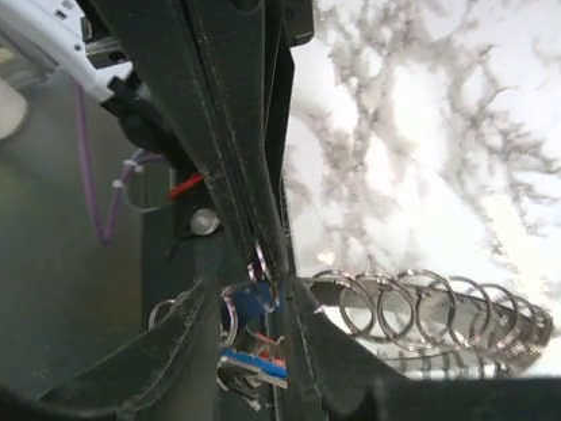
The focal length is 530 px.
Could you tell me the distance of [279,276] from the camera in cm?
16.0

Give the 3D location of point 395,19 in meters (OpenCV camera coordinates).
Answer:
(0.121, -0.201, 0.562)

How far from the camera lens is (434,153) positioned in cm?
47.3

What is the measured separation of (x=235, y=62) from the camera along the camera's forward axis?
132 mm

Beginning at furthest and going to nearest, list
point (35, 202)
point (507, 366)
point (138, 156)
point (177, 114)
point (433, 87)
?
1. point (35, 202)
2. point (138, 156)
3. point (433, 87)
4. point (507, 366)
5. point (177, 114)

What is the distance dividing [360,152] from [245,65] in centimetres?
38.1

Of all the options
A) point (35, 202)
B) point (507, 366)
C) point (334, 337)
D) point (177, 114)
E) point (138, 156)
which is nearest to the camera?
point (334, 337)

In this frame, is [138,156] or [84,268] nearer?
[84,268]

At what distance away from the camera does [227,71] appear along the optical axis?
133mm

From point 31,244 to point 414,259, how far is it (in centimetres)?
44.8

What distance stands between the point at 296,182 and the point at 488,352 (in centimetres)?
23.1

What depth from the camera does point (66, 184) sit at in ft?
2.13

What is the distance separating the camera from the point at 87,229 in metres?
0.60

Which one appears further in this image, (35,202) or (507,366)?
(35,202)

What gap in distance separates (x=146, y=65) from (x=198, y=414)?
8.6 cm

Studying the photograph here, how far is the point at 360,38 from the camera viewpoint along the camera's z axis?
0.57 m

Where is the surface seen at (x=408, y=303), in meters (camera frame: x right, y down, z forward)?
(0.099, 0.072, 0.412)

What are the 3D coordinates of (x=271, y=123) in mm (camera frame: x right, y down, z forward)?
(-3, -29, 178)

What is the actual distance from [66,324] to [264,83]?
0.49 meters

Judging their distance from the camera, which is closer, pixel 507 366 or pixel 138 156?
pixel 507 366

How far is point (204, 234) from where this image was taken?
0.52m

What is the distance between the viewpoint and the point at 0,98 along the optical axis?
71.5 cm

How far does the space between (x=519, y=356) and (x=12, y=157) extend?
0.66 metres
